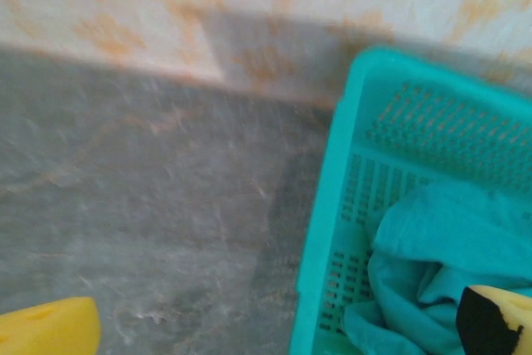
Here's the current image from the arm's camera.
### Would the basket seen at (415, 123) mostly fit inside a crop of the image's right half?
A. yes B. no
A.

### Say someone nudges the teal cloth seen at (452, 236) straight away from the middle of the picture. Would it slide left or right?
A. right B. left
A.

